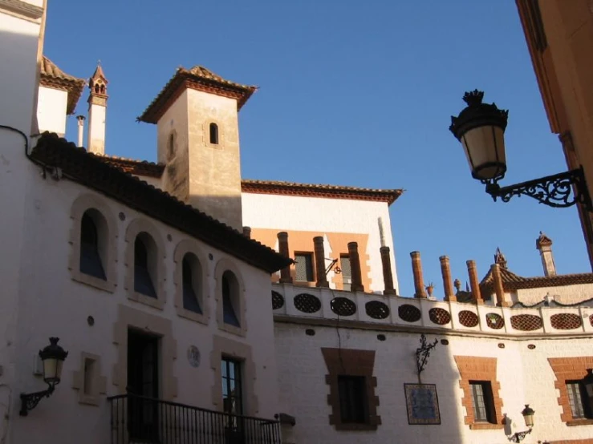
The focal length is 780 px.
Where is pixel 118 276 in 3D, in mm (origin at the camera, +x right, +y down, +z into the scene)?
(-2974, 904, 13062)

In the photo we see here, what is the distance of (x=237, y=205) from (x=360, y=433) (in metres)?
6.79

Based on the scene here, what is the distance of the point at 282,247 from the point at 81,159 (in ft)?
31.4

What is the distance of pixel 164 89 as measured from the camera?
23000mm

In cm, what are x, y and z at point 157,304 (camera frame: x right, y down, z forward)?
(-245, 147, 1382)

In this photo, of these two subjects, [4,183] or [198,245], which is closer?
[4,183]

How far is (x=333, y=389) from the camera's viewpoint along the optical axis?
63.4ft

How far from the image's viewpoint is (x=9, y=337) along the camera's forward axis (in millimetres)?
10547

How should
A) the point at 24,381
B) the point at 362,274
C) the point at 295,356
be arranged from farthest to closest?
the point at 362,274 → the point at 295,356 → the point at 24,381

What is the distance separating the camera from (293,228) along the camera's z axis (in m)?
26.1

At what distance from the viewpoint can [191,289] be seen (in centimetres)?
1534

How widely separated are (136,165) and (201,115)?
93.1 inches

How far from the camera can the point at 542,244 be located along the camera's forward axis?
117 feet

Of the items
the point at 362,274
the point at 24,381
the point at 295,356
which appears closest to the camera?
the point at 24,381

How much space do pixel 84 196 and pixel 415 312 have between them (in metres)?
11.5

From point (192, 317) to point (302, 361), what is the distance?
5.32 meters

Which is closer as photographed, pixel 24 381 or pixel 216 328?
pixel 24 381

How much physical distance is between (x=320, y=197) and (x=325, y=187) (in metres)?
0.43

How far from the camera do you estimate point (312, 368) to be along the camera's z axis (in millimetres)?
19266

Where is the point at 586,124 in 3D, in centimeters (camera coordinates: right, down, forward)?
(200, -67, 540)

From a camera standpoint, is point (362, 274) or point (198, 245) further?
point (362, 274)

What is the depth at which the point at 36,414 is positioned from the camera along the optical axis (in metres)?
10.6

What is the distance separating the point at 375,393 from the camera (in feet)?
65.3
